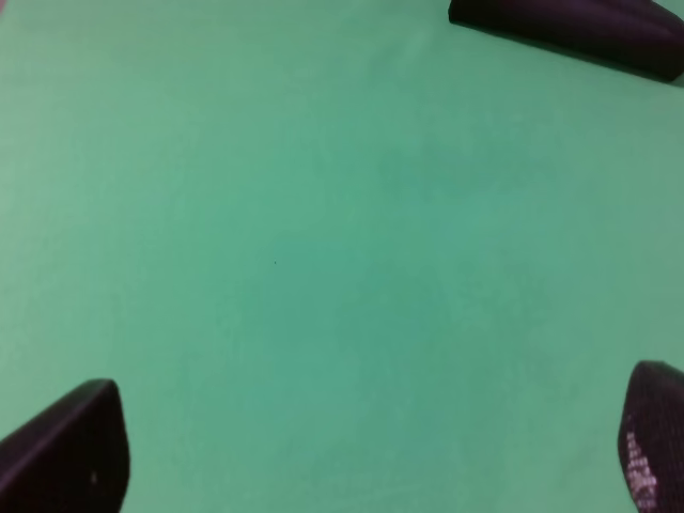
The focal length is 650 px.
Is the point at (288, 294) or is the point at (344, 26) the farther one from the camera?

The point at (344, 26)

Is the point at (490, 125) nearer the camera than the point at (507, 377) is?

No

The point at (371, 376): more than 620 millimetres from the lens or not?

No

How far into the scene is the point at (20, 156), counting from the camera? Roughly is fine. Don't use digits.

Four hundred thirty-two millimetres

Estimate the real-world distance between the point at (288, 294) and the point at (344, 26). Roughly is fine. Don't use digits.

Two hundred forty-three millimetres

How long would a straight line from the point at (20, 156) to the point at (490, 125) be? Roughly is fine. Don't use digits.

Three hundred twenty-one millimetres

